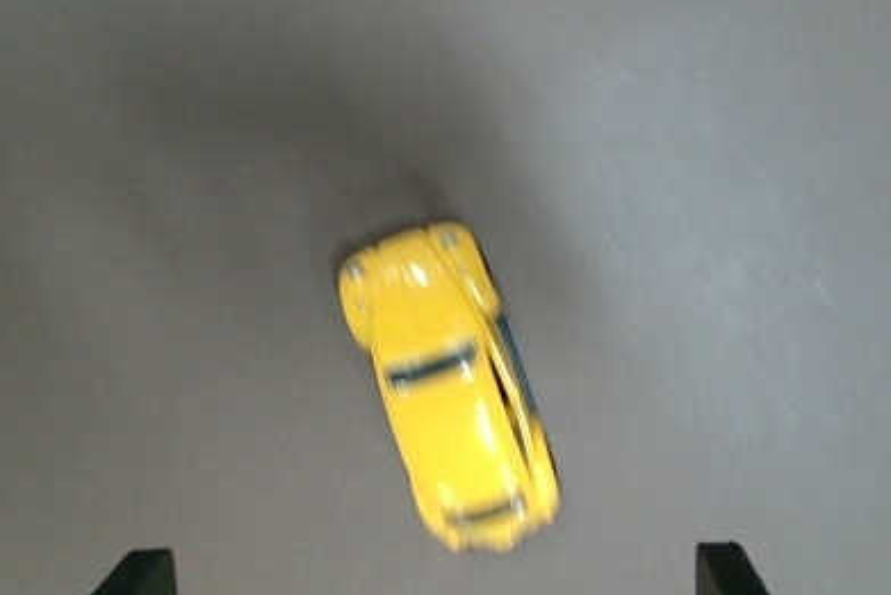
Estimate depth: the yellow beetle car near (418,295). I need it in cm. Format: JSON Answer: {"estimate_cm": 25}
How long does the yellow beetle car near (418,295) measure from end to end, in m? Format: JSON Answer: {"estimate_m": 0.10}
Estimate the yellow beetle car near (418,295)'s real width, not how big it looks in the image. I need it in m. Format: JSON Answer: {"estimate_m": 0.04}
